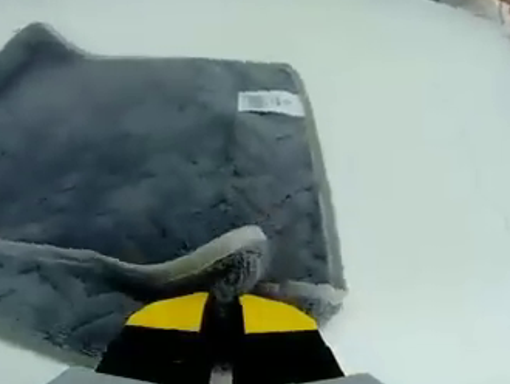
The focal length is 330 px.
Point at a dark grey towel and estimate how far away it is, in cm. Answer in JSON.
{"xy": [44, 186], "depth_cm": 18.7}
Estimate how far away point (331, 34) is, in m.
0.415
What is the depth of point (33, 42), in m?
0.294
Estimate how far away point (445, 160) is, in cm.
20.7
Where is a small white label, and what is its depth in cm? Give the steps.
Pixel: (260, 101)
Opposite edges: (238, 98), (301, 104)
Apparent size = √((301 − 238)² + (104 − 98)²) = 63 px
Actual size ≈ 5.2 cm
Depth = focal length × actual size / apparent size = 330 × 5.2 / 63 = 27.2 cm
